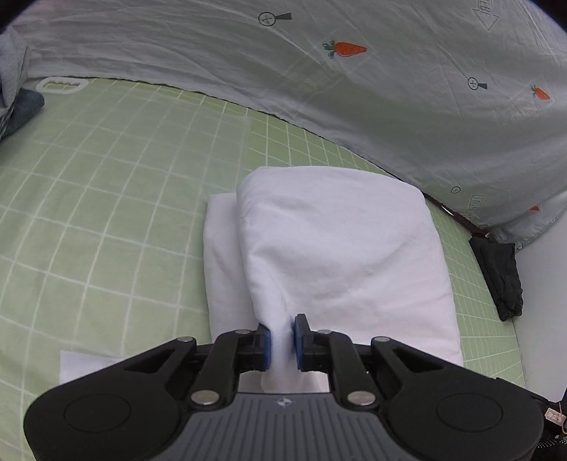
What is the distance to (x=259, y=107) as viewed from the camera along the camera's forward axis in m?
0.408

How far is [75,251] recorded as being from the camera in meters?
0.161

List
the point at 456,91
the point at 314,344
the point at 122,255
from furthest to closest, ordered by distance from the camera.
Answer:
the point at 456,91
the point at 122,255
the point at 314,344

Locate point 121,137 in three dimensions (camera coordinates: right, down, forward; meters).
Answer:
(-0.183, -0.135, 0.236)

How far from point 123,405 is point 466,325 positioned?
54.6cm

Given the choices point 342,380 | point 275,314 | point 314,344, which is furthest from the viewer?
point 275,314

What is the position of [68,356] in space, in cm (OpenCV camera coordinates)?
(-14.5, 6.7, 12.4)

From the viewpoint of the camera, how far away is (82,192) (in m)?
0.184

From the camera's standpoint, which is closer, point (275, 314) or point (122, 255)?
point (275, 314)

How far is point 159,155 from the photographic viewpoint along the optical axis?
25.1 centimetres

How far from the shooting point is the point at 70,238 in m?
0.162

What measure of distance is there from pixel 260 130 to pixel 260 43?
15.8cm

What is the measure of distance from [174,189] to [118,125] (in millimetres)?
128

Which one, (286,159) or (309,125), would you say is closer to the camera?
(286,159)

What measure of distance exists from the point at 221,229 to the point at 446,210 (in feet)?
2.370

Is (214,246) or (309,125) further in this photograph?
(309,125)

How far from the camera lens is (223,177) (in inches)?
11.07

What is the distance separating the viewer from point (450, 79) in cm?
34.5

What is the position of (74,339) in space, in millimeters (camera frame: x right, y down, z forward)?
(-144, 56, 132)

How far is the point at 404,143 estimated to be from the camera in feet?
1.622

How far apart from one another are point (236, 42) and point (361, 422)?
0.476m

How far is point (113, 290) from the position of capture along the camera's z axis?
166 mm

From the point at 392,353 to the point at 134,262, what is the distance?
18.9 centimetres
